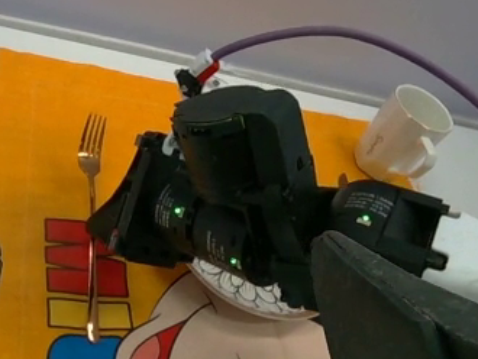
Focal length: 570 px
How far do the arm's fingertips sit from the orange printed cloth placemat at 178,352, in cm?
36.2 cm.
